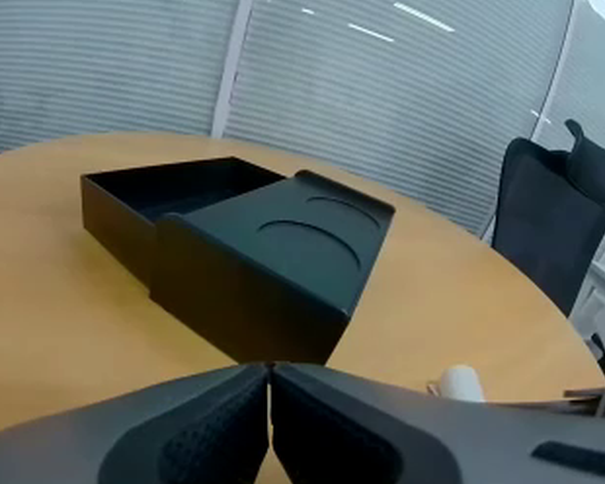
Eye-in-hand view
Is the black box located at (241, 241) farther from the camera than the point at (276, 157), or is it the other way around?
Between the black box located at (241, 241) and the point at (276, 157), the greater distance from the camera belongs to the point at (276, 157).
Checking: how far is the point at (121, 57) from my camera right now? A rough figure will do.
Relative to the camera, the point at (121, 57) sits at a depth of 61 centimeters.
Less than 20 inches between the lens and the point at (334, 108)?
No
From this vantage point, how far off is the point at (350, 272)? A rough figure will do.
The z-distance from the camera to the point at (350, 272) is 19 centimeters.
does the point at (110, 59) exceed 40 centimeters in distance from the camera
Yes
